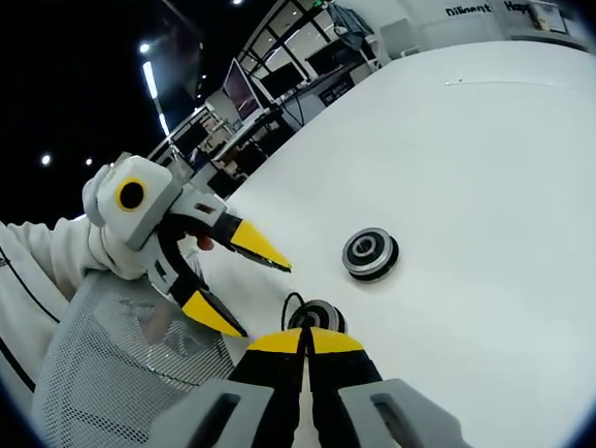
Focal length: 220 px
<question>Kindly provide the distance between pixel <233, 118> and pixel <152, 323>.
a) 388.5 inches
b) 222.3 inches
c) 127.2 inches</question>
<answer>b</answer>
<question>Pixel <163, 149> is less than 90 inches from camera, true?
a) No
b) Yes</question>
<answer>a</answer>
<question>What is the distance between the camera and pixel <233, 118>?
a) 95.0 inches
b) 192.6 inches
c) 135.3 inches</question>
<answer>b</answer>
<question>Depth to pixel <152, 323>, please.
a) 8.2 inches
b) 12.1 inches</question>
<answer>a</answer>
<question>Quick check: how far is pixel <450, 133> from pixel <436, 270>?
a) 3.5 inches
b) 1.6 inches
c) 7.6 inches</question>
<answer>c</answer>
